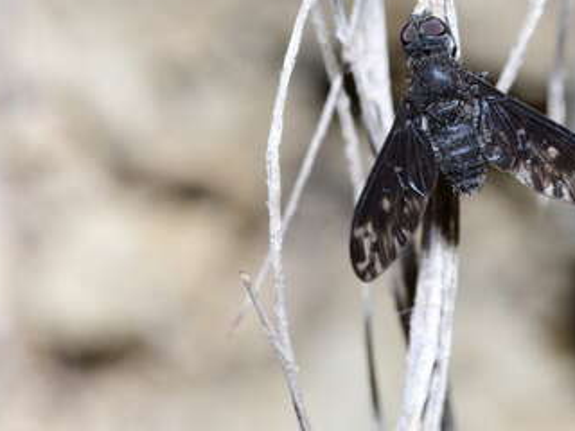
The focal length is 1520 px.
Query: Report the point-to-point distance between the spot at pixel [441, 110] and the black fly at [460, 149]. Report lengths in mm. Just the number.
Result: 4
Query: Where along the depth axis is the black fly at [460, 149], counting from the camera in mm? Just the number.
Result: 106
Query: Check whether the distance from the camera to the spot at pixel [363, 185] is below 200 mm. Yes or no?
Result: Yes
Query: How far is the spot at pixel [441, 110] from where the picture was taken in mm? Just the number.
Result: 109
